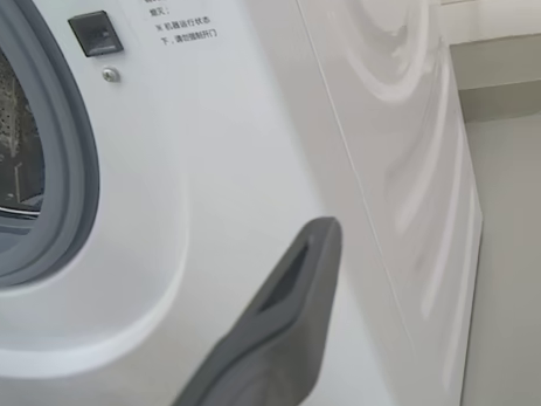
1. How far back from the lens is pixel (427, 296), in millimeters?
Roughly 468 mm from the viewpoint.
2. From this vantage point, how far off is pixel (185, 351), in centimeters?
Pixel (185, 351) sits about 41.8 cm away.
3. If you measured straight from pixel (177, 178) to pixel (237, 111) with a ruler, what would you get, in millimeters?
Around 64 mm.
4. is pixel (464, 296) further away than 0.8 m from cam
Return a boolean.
false
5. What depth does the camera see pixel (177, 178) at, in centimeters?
Pixel (177, 178) sits about 33.0 cm away.
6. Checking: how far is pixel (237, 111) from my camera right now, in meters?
Pixel (237, 111) sits about 0.283 m away.
